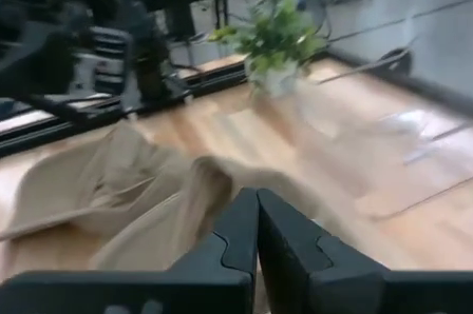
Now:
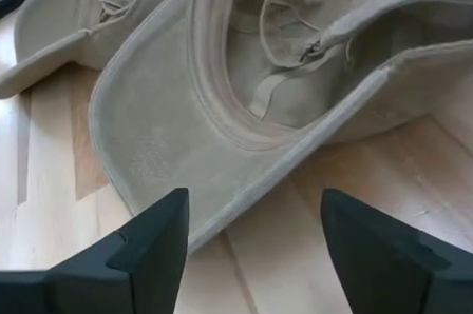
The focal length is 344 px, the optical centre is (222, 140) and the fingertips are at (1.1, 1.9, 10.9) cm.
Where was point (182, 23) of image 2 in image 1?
[165, 224]
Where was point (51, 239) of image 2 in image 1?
out of view
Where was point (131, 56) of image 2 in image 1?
[125, 243]
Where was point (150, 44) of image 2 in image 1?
[140, 236]
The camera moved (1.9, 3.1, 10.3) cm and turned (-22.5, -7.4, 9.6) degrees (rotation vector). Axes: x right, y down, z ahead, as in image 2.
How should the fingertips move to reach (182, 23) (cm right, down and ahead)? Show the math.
In image 1: (165, 224)
Lens distortion: small
Without the rotation = (165, 224) rotated by (22.5, 7.4, -9.6) degrees = (214, 92)
Disparity in y = 92 - 23 = 69 px
Pixels from centre = 92 - 140 = -48 px
Depth = (focal length × move down - pixels from centre × move ahead) / disparity = (344 × 3.1 - (-48) × 10.3) / 69 = (1066.4 - (-494.4)) / 69 = 1560.8 / 69 = 22.6 cm
Right of the camera = (x - centre x) × depth / focal length = (182 - 222) × 22.6 / 344 = -2.6 cm
Down from the camera = (y - centre y) × depth / focal length = (23 - 140) × 22.6 / 344 = -7.7 cm
From the fingertips = (right, down, depth) - fingertips = (-2.6, -7.7, 22.6) - (1.1, 1.9, 10.9) = (-3.7, -9.6, 11.7) cm
If I closed now, would that point be between the fingertips? no
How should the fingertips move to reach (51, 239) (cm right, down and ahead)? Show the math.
In image 1: out of view, so can't triangulate
Estimated depth ≈ 22.5 cm
Right of the camera = (x - centre x) × depth / focal length = (51 - 222) × 22.5 / 344 = -11.2 cm
Down from the camera = (y - centre y) × depth / focal length = (239 - 140) × 22.5 / 344 = 6.5 cm
From the fingertips = (right, down, depth) - fingertips = (-11.2, 6.5, 22.5) - (1.1, 1.9, 10.9) = (-12.3, 4.6, 11.6) cm
If I closed now, would that point be between the fingertips? no
